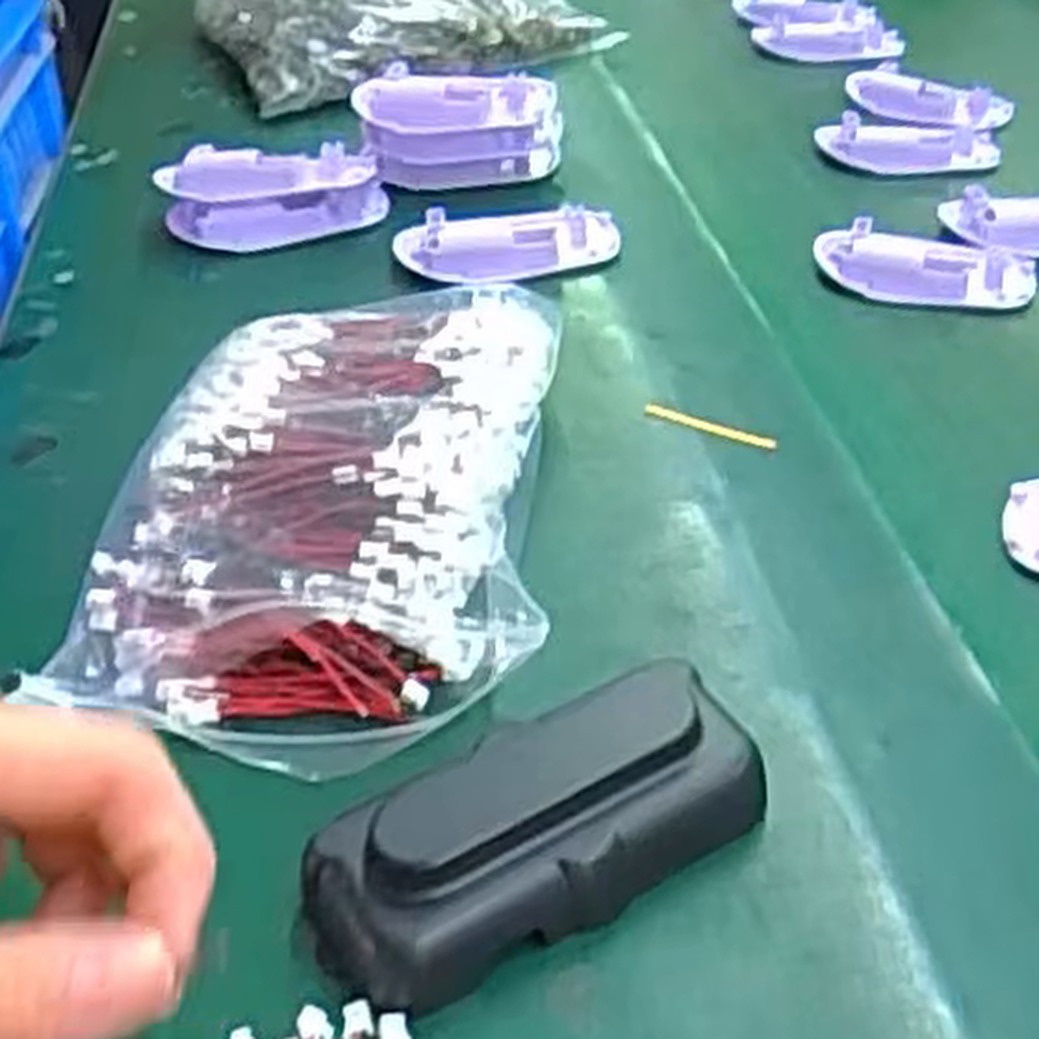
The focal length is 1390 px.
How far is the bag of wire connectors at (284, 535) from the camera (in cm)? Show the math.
Opposite edges: (65, 631), (548, 628)
Actual size ≈ 15.4 cm
Size in pixels = √((548 − 65)² + (631 − 628)²) = 483 px
Distance = focal length × actual size ÷ size in pixels = 1390 × 15.4 ÷ 483 = 44.3 cm
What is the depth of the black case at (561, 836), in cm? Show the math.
Opposite edges: (314, 950), (744, 726)
Actual size ≈ 11.5 cm
Size in pixels = √((744 − 314)² + (950 − 726)²) = 485 px
Distance = focal length × actual size ÷ size in pixels = 1390 × 11.5 ÷ 485 = 33.0 cm
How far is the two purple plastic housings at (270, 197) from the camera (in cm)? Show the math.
Opposite edges: (160, 193), (385, 189)
Actual size ≈ 10.5 cm
Size in pixels = √((385 − 160)² + (193 − 189)²) = 225 px
Distance = focal length × actual size ÷ size in pixels = 1390 × 10.5 ÷ 225 = 64.9 cm
